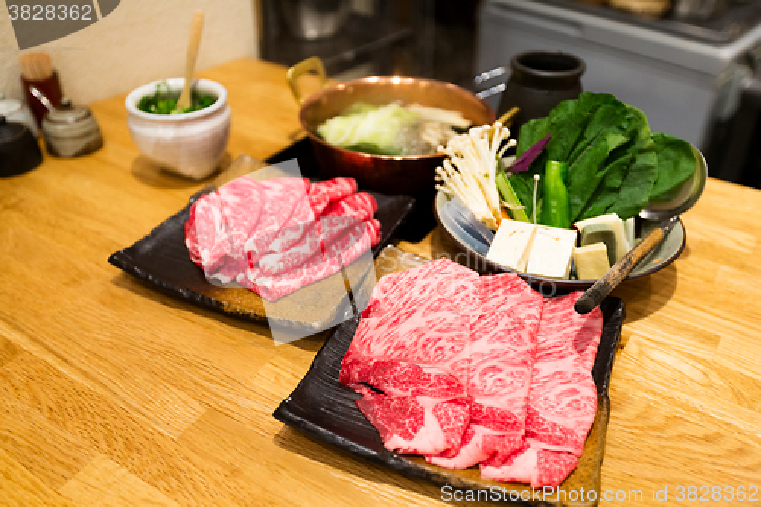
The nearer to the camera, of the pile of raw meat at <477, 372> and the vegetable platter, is the pile of raw meat.
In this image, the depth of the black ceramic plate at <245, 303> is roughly 604 mm.
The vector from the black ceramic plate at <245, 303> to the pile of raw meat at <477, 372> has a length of 211 mm.
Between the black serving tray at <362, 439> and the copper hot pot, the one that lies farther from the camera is the copper hot pot.
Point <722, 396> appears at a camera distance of 551 mm.
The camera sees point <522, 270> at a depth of 593 mm.
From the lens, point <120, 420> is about 529 mm away.
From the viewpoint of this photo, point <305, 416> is 504 mm away.
